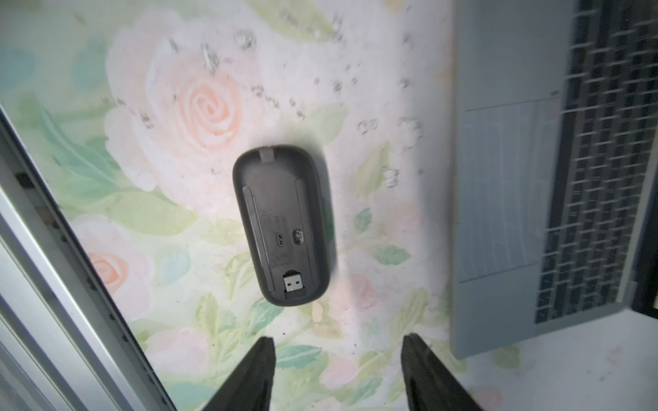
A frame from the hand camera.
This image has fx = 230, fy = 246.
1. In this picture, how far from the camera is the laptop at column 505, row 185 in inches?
about 7.7 inches
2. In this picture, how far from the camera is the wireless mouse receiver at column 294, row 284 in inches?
about 6.6 inches
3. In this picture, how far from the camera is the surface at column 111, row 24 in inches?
about 5.2 inches
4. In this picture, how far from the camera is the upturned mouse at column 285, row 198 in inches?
about 5.8 inches
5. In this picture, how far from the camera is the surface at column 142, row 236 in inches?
about 6.5 inches
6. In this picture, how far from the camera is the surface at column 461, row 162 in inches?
about 7.3 inches
